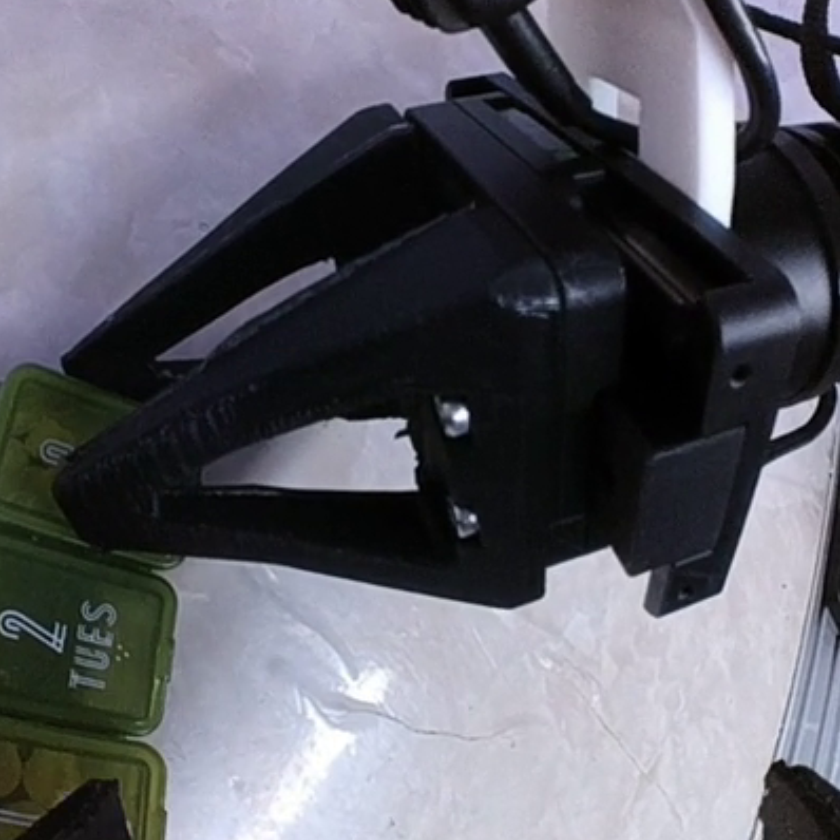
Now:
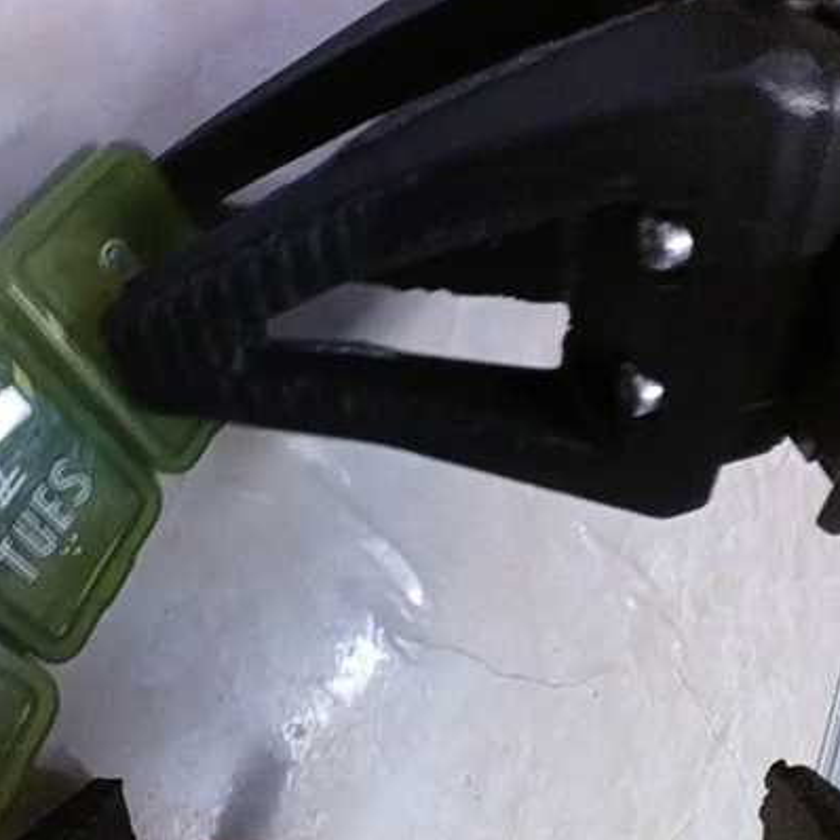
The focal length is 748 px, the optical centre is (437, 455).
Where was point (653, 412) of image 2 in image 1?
[474, 533]
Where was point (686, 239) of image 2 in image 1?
[465, 414]
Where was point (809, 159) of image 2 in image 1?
[552, 345]
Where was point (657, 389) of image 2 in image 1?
[472, 517]
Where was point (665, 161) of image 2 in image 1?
[434, 370]
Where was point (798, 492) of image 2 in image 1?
hidden
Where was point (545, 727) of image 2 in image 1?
[463, 775]
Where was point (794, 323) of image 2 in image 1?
[578, 465]
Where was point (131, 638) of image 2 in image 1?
hidden
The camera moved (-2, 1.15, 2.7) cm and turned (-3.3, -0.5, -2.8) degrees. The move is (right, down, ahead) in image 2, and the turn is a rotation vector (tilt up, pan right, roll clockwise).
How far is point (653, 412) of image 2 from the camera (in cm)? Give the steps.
Same point in image 1: (474, 533)
Lens distortion: small
Without the rotation = (474, 533) rotated by (3.3, 0.5, 2.8) degrees = (478, 492)
Shift in x = 478 - 653 = -175 px
Pixels from centre = 478 - 437 = 41 px
Depth = (focal length * move right - pixels from centre * move ahead) / shift = (748 * (-2) - 41 * 2.7) / (-175) = (-1496 - 110.7) / (-175) = -1606.7 / (-175) = 9.2 cm
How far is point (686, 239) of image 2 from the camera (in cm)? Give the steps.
Same point in image 1: (465, 414)
Lens distortion: too large to triangulate
Depth ~ 7.0 cm
